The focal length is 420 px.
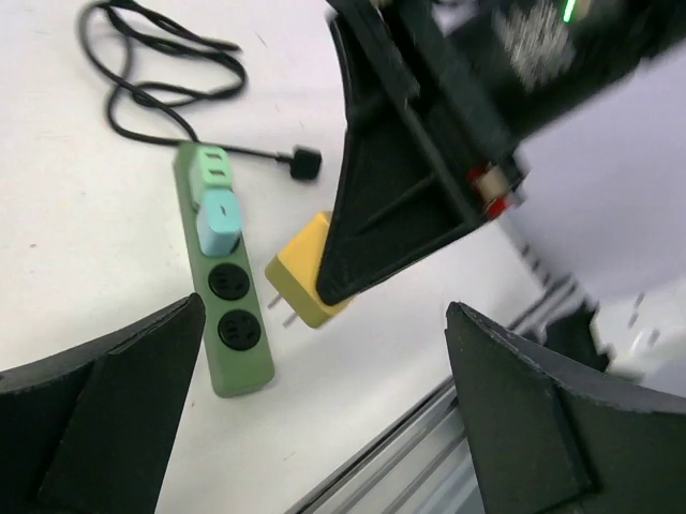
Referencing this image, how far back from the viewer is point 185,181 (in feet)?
1.30

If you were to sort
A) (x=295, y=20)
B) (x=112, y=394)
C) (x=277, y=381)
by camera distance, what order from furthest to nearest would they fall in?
(x=295, y=20)
(x=277, y=381)
(x=112, y=394)

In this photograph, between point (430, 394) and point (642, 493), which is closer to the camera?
point (642, 493)

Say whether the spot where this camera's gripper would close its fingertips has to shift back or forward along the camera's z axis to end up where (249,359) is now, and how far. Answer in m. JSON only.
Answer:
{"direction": "forward", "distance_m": 0.195}

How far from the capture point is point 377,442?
1.311ft

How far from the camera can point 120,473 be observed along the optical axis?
0.311 feet

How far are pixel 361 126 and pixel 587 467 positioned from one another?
0.13 metres

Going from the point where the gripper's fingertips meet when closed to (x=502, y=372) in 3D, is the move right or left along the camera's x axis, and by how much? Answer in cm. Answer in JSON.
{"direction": "right", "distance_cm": 4.3}

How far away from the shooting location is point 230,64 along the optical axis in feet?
1.76

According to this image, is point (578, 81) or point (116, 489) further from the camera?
point (578, 81)

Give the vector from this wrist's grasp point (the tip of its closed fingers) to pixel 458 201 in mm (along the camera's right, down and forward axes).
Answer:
(48, -38, 0)

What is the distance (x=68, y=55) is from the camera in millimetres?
429

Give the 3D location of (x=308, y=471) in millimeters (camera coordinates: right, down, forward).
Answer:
(-28, 180, 354)

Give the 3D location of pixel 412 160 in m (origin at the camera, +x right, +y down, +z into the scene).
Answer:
(0.027, -0.039, 0.162)

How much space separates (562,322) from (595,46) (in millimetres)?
361

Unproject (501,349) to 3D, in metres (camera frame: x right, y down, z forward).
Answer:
(0.037, 0.021, 0.098)

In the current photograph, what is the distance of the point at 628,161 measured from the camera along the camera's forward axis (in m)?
0.60

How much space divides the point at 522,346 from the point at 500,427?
0.065 ft

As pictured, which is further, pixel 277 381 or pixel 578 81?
pixel 277 381

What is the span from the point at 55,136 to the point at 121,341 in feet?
1.23

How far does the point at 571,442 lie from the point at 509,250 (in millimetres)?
647

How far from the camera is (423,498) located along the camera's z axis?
15.42 inches

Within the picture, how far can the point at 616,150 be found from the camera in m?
0.61

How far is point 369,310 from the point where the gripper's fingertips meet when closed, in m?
0.32

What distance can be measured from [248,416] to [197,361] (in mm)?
62

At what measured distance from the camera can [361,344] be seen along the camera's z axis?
0.44 m

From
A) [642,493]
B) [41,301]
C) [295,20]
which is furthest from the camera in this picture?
[295,20]
